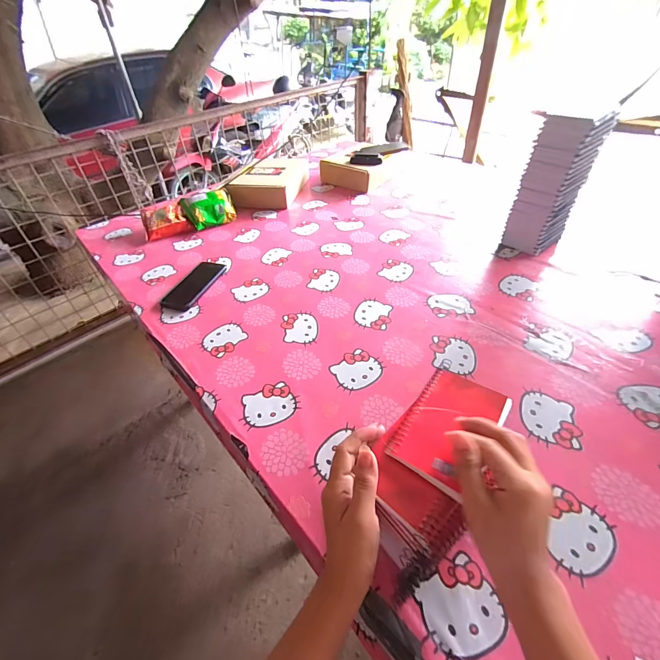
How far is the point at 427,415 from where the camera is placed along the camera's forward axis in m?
0.371

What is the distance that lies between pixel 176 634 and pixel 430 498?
116.4 cm

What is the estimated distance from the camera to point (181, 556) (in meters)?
1.153

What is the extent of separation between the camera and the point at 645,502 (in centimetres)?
41.9

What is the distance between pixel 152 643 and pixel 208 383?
100.6 cm

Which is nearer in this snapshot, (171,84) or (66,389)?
(66,389)

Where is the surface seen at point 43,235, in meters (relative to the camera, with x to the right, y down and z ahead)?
(-0.891, -0.298, 0.989)

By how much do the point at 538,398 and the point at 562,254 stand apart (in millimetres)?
1513

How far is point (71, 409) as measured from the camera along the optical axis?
129.4cm

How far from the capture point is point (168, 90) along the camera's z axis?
1.876 m

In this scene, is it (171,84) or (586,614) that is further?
(171,84)

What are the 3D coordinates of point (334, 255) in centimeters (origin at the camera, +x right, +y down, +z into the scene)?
(1.0, -19.0, 82.5)

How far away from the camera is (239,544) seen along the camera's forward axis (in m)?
1.156

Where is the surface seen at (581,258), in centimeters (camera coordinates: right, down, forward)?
(122.4, -36.1, 166.2)

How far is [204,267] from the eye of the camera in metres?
0.810

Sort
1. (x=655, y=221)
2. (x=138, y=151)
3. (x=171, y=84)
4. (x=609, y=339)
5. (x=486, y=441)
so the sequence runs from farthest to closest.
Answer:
1. (x=171, y=84)
2. (x=655, y=221)
3. (x=138, y=151)
4. (x=609, y=339)
5. (x=486, y=441)

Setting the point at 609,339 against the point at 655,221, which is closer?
the point at 609,339

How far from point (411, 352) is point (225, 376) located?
12.60 inches

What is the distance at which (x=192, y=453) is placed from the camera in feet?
4.552

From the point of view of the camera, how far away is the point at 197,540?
1179 mm

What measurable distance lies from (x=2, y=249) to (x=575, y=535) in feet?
4.466

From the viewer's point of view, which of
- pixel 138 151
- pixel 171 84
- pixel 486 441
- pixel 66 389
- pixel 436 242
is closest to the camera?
pixel 486 441

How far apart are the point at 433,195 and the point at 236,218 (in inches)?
24.70
